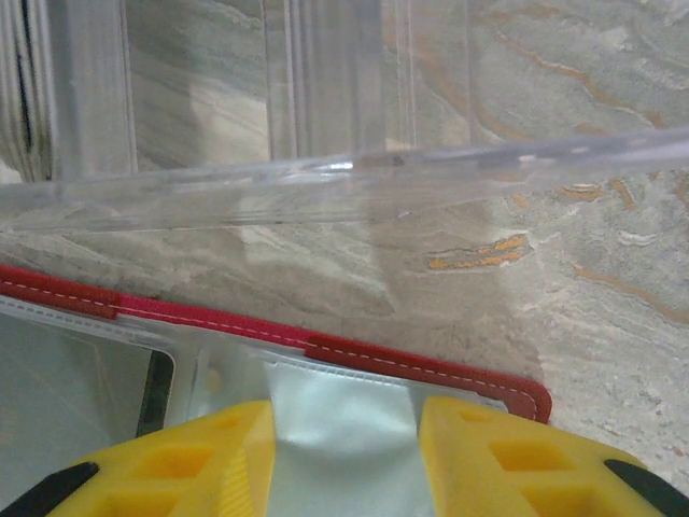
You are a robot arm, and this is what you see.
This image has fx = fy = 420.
The spot at pixel (430, 381) has a depth from the camera of 99 millimeters.
distance from the spot at pixel (163, 380) to the spot at pixel (233, 50) is roughly 78 millimeters
The z-distance from the camera to the spot at pixel (550, 218) is 97 millimeters.
The 3D distance between the spot at pixel (284, 116) and the spot at pixel (550, 218) comes to 66 millimeters.
As the crow flies, the spot at pixel (669, 353) to the spot at pixel (430, 381) is 58 millimeters.
The distance between the camera and the spot at pixel (665, 91) comes out to 95 millimeters.
